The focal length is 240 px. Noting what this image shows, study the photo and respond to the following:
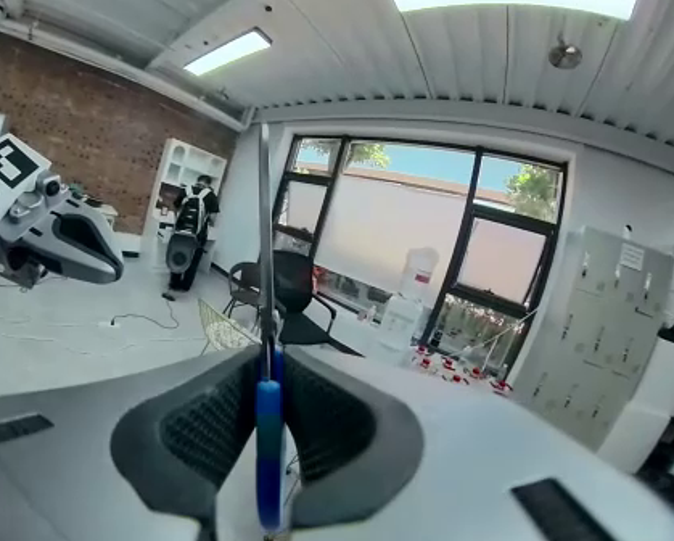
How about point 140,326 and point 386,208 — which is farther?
point 386,208

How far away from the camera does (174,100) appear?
286.8 cm

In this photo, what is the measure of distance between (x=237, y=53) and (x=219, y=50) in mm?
194

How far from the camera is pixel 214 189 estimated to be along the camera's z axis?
395.7cm

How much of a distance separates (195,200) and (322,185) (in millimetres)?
2056

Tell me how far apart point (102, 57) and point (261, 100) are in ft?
8.96

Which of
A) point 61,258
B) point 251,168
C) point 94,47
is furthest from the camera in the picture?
point 251,168

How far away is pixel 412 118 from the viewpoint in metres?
2.73

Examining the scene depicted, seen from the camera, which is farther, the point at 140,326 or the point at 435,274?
the point at 435,274

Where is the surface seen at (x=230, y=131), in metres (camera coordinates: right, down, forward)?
(-2.060, -2.817, 4.040)

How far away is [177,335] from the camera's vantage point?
2077 millimetres

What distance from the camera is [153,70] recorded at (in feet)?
7.25

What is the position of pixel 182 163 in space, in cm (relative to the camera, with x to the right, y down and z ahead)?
(-252.3, -175.1, 320.0)

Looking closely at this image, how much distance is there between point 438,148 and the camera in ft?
9.94

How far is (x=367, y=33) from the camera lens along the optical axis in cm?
164.7

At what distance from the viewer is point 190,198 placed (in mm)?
2757

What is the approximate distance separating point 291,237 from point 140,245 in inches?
108.71
